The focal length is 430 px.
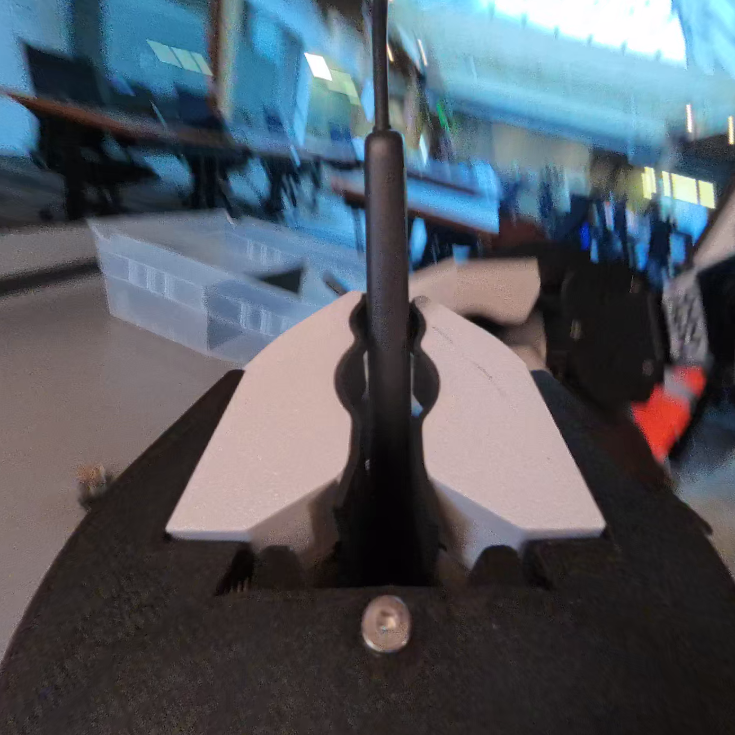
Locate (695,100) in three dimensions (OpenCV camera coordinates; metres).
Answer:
(3.821, -3.129, 4.454)

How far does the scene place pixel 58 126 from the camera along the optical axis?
2281 millimetres

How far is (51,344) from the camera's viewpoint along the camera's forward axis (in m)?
0.42

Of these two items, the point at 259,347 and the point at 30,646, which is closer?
the point at 30,646

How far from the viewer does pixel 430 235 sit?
2556 mm

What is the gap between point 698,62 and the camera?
4265 millimetres

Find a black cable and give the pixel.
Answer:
(384, 206)

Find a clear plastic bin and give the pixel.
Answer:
(191, 278)

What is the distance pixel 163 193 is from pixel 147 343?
4447 mm

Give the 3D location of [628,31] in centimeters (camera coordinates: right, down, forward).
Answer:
(295.6, -382.7, 430.3)

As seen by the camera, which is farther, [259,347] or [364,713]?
[259,347]

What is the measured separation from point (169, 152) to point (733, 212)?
2.65 metres

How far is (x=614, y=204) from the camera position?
4.40 meters

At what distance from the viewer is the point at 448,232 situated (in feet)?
8.50

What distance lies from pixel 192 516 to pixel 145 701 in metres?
0.02

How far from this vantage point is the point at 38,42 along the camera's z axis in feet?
13.75

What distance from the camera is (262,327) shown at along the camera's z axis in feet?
1.36

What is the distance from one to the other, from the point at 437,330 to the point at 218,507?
6.2 cm
